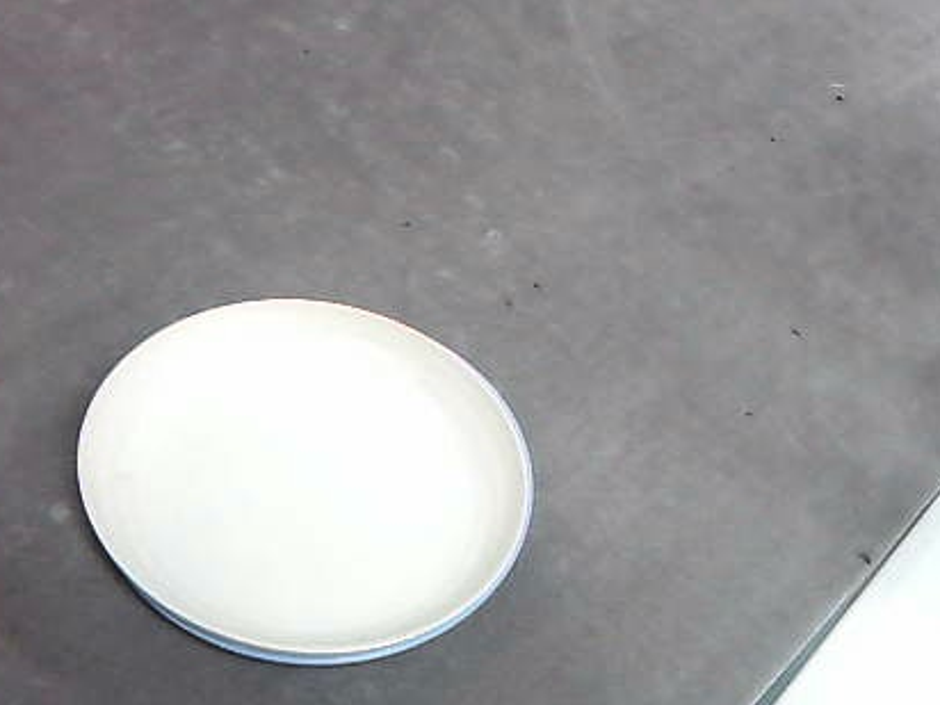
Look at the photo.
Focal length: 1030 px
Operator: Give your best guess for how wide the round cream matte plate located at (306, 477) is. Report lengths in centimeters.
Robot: 21 centimeters.
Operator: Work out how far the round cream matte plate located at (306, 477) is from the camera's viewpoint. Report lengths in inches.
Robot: 20 inches.
